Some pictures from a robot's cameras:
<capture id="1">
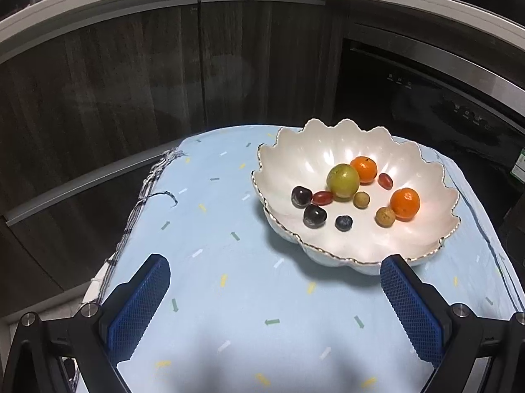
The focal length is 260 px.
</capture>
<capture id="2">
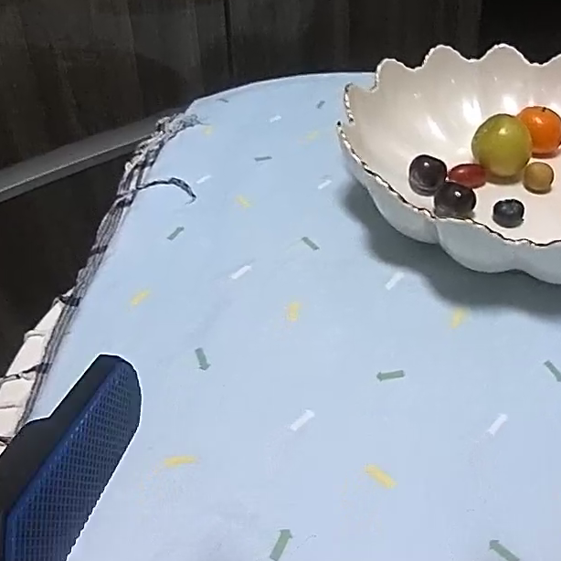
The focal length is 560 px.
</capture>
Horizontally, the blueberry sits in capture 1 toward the right.
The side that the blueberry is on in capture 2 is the right.
